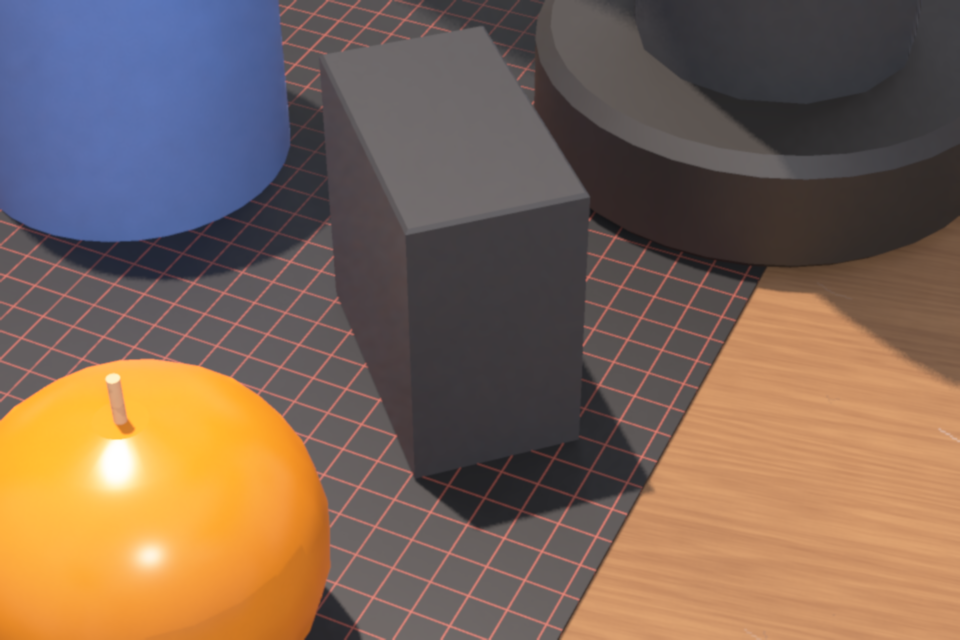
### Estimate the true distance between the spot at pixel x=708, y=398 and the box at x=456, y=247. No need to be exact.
91mm

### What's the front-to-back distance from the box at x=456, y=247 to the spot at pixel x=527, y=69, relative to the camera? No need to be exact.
166mm

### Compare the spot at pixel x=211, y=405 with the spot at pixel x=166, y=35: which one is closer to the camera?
the spot at pixel x=211, y=405

